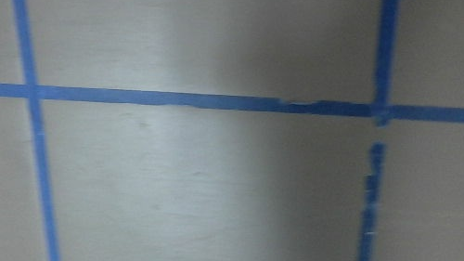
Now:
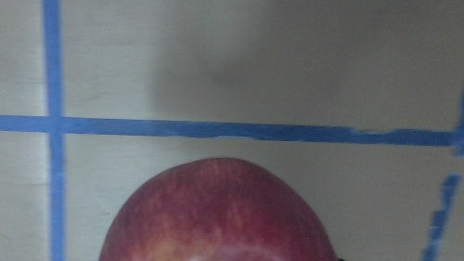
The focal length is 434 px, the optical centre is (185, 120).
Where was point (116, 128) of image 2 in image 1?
[79, 95]
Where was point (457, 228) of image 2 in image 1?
[388, 192]
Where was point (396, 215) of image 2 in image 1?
[329, 178]
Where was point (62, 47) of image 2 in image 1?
[30, 27]
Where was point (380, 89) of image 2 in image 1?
[304, 63]
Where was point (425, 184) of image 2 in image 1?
[353, 151]
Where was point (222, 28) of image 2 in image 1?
[158, 9]
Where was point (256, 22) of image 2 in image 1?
[187, 4]
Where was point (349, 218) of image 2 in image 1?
[285, 180]
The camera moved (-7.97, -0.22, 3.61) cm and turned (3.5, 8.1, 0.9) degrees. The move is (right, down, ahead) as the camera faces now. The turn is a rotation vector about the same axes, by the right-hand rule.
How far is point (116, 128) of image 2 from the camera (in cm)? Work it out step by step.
Same point in image 1: (79, 95)
Lens distortion: small
Without the rotation = (79, 95) rotated by (-3.5, -8.1, -0.9) degrees = (11, 123)
Shift in x = 11 - 116 = -105 px
Pixels from centre = 11 - 185 = -174 px
Depth = (focal length × move right - pixels from centre × move ahead) / shift = (434 × (-7.97) - (-174) × 3.61) / (-105) = (-3458.98 - (-628.14)) / (-105) = -2830.84 / (-105) = 27.0 cm
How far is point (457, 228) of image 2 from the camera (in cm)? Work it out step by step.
Same point in image 1: (388, 192)
Lens distortion: small
Without the rotation = (388, 192) rotated by (-3.5, -8.1, -0.9) degrees = (320, 212)
Shift in x = 320 - 457 = -137 px
Pixels from centre = 320 - 185 = 135 px
Depth = (focal length × move right - pixels from centre × move ahead) / shift = (434 × (-7.97) - 135 × 3.61) / (-137) = (-3458.98 - 487.35) / (-137) = -3946.33 / (-137) = 28.8 cm
